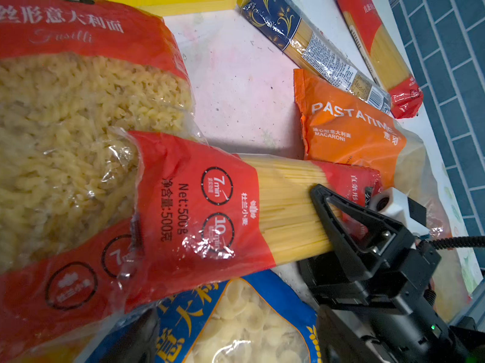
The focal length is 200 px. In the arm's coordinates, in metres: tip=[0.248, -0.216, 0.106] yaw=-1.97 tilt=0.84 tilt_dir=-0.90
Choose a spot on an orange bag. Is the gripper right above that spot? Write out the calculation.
Orange bag: pixel (349, 134)
Spot straight below the gripper: (200, 298)
Error right in the picture ≈ 0.184 m
Error up in the picture ≈ 0.159 m
Picture right, in the arm's axes = (cos(yaw), sin(yaw)) = (cos(-1.97), sin(-1.97)) = (-0.389, -0.921)
Picture up, in the arm's axes = (-sin(yaw), cos(yaw)) = (0.921, -0.389)
Move = error right × picture right + error up × picture up = 0.184 × (-0.389, -0.921) + 0.159 × (0.921, -0.389) = (0.075, -0.231) m
Target = tip + move = (0.248, -0.216) + (0.075, -0.231) = (0.323, -0.447) m
Distance to move = √(0.075² + (-0.231)²) = 0.243 m
Lined up (within 0.02 m)? 0.243 ≥ 0.02, so no
